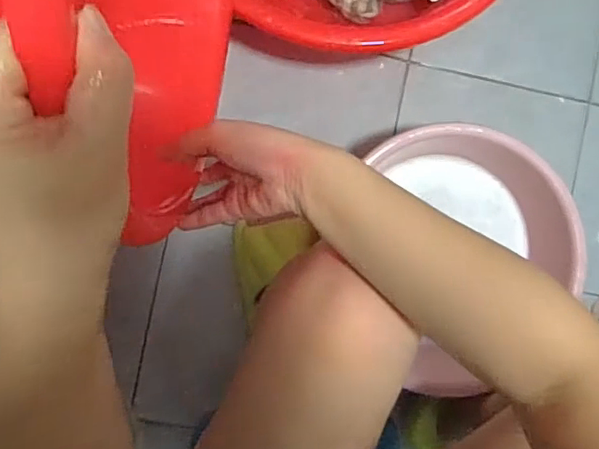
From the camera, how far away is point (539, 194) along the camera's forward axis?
2.316ft

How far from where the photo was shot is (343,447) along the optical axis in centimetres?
40.2

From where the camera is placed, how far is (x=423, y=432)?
0.797m

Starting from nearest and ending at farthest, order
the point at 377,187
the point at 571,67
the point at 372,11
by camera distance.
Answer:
the point at 377,187
the point at 372,11
the point at 571,67

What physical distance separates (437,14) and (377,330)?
44.8 cm

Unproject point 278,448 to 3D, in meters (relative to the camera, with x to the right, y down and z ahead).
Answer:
(-0.013, 0.156, 0.399)

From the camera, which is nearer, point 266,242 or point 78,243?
point 78,243

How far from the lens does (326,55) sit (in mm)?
781

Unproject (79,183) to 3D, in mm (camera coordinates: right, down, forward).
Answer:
(-76, -15, 196)

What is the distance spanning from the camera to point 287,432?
0.395 m

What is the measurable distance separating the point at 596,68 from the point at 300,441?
75.1 centimetres

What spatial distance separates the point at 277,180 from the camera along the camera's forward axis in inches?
14.74

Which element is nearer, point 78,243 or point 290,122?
point 78,243

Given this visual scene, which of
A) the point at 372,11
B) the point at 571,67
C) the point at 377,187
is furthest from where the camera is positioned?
the point at 571,67

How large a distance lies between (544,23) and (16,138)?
0.862 meters

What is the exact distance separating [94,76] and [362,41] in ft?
1.663

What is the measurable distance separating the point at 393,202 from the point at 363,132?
0.479m

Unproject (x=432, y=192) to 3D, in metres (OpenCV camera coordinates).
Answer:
(0.189, -0.046, 0.748)

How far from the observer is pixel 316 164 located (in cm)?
35.7

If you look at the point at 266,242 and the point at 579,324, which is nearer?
the point at 579,324

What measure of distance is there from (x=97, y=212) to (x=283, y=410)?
240 millimetres

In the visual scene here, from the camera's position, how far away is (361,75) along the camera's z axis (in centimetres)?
79.4

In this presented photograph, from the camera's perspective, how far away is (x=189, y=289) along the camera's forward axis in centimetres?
84.0
